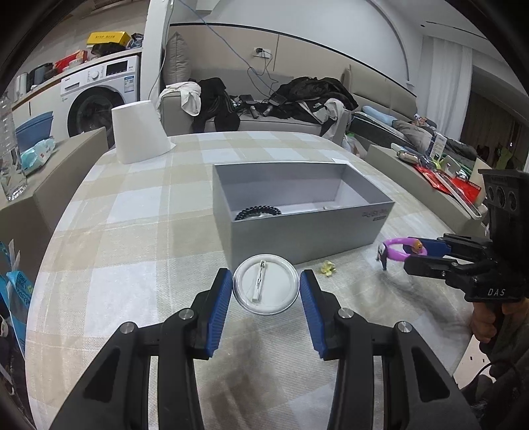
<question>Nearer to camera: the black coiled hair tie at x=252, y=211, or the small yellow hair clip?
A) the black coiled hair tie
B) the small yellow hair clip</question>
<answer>B</answer>
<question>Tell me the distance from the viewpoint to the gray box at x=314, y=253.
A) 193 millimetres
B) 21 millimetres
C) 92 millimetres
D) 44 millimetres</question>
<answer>A</answer>
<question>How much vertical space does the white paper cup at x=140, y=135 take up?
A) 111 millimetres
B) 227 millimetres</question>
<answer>A</answer>
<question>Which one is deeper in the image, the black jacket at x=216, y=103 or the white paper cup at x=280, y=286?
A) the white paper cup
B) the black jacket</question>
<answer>B</answer>
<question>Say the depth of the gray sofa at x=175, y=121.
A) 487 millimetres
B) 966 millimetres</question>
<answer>B</answer>
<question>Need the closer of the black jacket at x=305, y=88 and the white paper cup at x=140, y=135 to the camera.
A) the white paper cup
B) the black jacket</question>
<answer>A</answer>
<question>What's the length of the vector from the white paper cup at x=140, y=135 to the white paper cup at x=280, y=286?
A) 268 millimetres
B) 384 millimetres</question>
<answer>B</answer>
